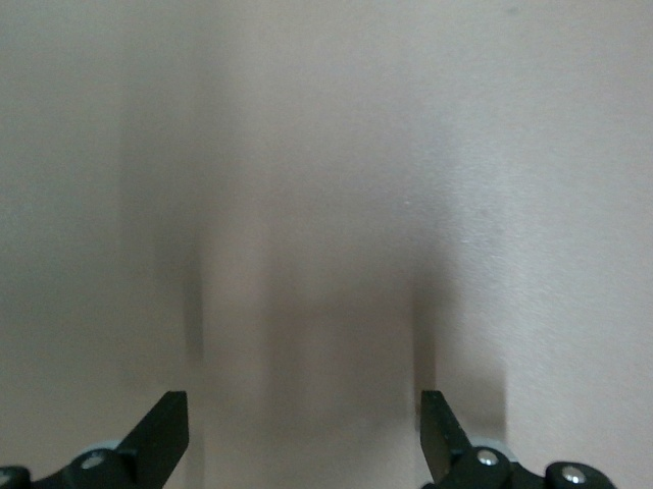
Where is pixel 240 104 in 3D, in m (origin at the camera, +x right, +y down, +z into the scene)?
(-0.037, -0.059, 0.161)

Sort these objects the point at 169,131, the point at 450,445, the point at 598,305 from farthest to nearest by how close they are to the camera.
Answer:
the point at 169,131 → the point at 598,305 → the point at 450,445

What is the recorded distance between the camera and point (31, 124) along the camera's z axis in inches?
6.93

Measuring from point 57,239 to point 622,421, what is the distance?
237 mm

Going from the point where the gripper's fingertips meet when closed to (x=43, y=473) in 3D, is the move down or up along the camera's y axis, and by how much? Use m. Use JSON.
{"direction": "down", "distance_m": 0.037}

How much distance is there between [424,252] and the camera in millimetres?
150

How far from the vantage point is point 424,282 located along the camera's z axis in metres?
0.150

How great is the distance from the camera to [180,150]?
0.165 metres

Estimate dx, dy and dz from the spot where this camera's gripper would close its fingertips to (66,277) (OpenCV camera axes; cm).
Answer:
(-10.6, -5.0, 0.9)

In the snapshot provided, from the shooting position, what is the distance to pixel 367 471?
15.3 centimetres

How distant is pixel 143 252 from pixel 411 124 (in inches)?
4.80

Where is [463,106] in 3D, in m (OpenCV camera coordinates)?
(0.050, -0.054, 0.148)

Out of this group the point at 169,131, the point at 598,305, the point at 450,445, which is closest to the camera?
the point at 450,445

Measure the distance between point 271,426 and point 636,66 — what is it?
19.0cm

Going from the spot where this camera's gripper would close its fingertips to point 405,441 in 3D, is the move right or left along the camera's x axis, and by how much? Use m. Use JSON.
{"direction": "right", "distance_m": 0.039}

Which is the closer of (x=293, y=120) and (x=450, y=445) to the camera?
(x=450, y=445)

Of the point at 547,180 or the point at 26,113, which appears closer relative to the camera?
the point at 547,180

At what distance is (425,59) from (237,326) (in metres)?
0.128

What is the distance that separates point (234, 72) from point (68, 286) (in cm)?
11.8

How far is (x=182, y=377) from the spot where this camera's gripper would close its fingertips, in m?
0.052

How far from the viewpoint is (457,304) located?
148mm

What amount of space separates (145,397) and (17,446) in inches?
2.66

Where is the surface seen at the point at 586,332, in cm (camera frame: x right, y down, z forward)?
(9.2, 3.0, 14.1)

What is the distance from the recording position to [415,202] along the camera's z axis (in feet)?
0.494

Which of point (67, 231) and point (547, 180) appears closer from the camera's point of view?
point (547, 180)

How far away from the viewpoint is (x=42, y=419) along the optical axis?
175mm

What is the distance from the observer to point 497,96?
14.6 cm
